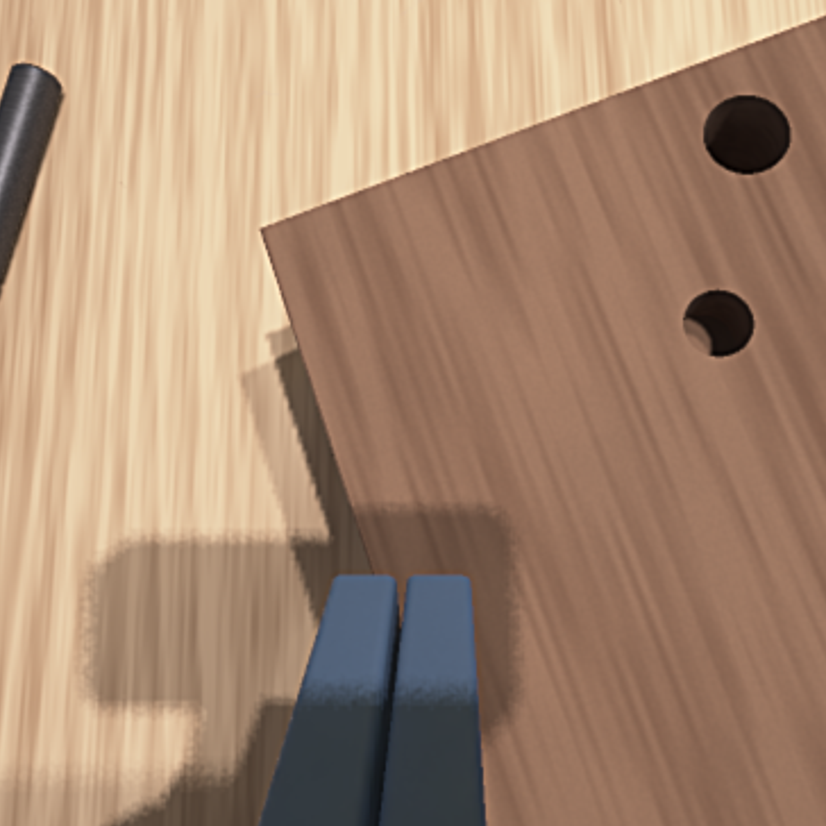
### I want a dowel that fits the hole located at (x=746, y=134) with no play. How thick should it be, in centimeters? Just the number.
1.4

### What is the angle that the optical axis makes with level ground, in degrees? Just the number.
76

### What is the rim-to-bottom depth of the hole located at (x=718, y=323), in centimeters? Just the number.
1.4

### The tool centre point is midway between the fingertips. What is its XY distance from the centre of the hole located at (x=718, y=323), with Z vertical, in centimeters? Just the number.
6.4

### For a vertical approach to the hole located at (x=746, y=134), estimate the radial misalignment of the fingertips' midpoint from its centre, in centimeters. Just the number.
9.3

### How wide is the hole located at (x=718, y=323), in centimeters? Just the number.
1.1

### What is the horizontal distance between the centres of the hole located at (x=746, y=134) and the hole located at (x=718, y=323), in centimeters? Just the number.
3.3

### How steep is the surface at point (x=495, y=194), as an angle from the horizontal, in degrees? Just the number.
0

